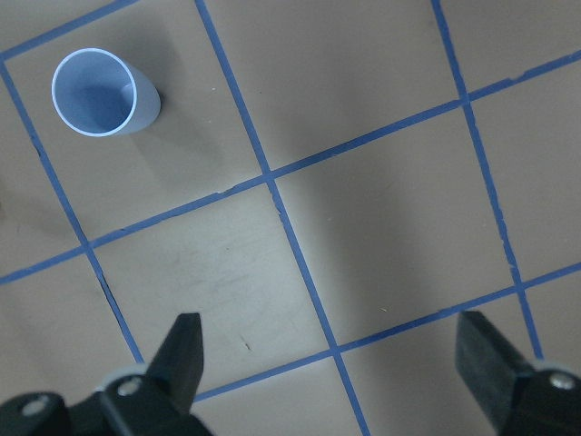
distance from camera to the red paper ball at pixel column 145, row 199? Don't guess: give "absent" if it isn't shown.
absent
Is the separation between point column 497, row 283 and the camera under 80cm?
Yes
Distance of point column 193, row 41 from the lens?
47.1cm
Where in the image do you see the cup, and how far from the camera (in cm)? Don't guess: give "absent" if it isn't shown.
column 105, row 94, 47.2cm
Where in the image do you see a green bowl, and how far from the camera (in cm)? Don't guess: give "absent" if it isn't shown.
absent
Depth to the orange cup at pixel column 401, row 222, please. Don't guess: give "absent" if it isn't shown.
absent
